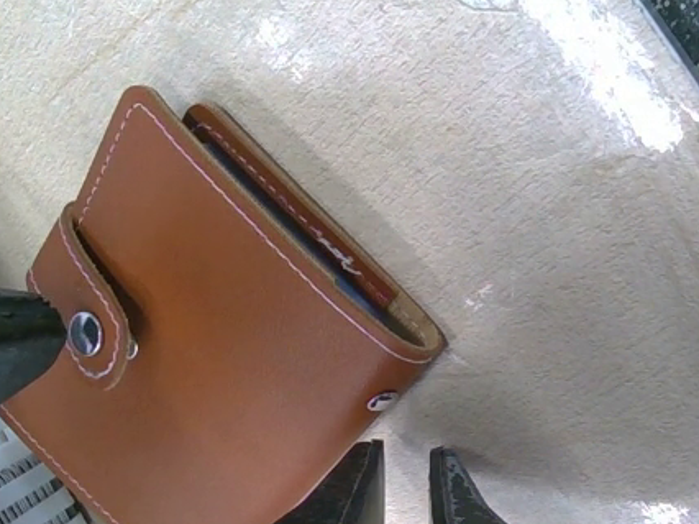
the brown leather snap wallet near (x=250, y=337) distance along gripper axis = 1.7 cm
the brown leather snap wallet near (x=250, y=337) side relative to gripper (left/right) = Left
